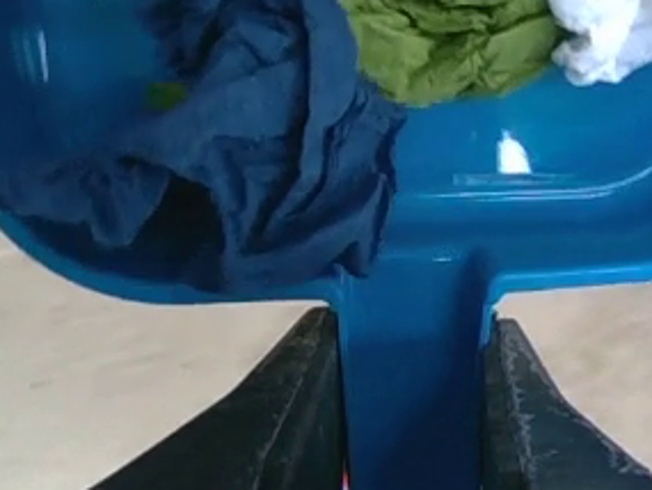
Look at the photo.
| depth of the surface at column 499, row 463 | 3.4 inches |
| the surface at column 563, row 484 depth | 3.2 inches |
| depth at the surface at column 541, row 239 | 5.5 inches |
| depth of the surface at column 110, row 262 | 5.1 inches |
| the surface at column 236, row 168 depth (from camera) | 4.6 inches |
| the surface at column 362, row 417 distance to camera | 3.9 inches |
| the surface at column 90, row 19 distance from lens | 5.5 inches |
